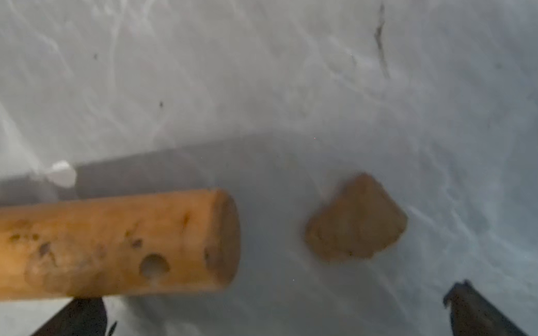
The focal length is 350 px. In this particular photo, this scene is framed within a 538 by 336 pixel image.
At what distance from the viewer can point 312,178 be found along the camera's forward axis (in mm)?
111

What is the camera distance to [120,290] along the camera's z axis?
0.091m

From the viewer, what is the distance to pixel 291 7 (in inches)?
4.01

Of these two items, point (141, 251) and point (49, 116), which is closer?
point (141, 251)

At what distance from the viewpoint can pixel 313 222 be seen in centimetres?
11.0

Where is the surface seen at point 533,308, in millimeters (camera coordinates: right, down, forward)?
(86, 42, 119)

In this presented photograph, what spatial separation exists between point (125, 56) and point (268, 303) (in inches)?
3.32

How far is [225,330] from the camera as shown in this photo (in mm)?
118

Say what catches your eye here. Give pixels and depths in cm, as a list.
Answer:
- wooden handle [73, 243]: 8.9 cm

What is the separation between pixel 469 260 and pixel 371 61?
0.068 metres

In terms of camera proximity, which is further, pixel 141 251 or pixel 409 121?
pixel 409 121

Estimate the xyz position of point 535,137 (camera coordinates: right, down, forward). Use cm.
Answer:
(8.6, -1.0, 11.0)

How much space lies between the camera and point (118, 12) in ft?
0.332

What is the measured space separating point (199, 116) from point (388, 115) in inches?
2.34

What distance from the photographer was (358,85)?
10.6 centimetres

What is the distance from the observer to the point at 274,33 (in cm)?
10.3

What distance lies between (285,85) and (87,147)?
63 millimetres
